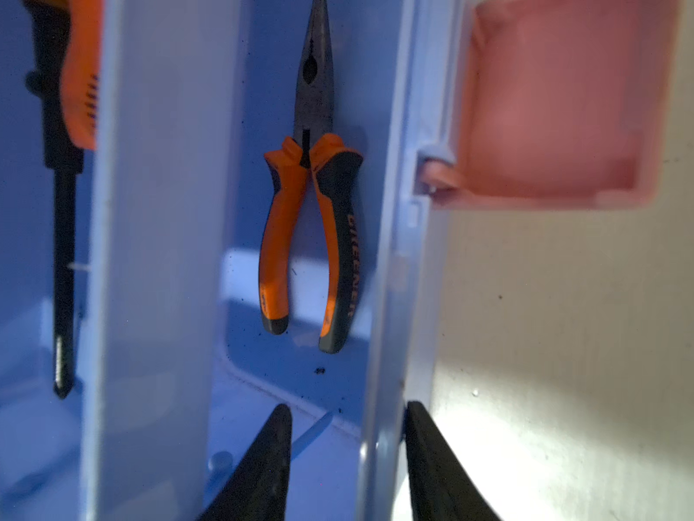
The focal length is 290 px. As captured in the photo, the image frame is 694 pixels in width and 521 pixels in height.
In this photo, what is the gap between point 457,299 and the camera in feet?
0.408

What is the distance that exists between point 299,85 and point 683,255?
159 mm

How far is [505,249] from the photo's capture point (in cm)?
11.5

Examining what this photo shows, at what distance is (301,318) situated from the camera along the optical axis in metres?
0.163

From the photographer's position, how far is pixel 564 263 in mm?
105

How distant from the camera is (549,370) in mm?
109

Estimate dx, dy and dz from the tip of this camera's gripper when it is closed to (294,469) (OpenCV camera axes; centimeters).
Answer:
(-2.3, 4.4, 4.3)

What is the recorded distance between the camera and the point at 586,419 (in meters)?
0.104

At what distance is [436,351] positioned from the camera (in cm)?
12.9

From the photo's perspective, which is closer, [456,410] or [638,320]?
[638,320]

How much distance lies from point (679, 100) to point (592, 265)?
0.052m

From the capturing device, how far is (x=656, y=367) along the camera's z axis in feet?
0.311

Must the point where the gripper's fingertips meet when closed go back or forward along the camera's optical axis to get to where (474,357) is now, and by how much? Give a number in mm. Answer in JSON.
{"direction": "forward", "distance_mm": 26}

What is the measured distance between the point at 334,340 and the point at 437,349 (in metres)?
0.046

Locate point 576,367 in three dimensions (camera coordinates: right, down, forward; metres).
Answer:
(0.082, 0.036, 0.105)

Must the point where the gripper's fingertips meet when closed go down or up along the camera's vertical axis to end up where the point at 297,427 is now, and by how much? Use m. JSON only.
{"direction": "down", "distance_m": 0.036}

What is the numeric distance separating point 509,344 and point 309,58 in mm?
149

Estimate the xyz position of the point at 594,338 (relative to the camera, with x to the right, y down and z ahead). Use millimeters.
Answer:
(86, 26, 102)

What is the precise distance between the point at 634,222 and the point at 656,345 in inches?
1.49

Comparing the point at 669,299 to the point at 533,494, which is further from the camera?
the point at 533,494

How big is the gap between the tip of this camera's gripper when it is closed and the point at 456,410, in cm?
5.8

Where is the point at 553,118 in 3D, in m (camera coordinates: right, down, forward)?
(0.072, -0.047, 0.101)

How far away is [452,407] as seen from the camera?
12.7 cm

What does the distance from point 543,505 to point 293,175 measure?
16.4 centimetres

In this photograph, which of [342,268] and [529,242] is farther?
[342,268]
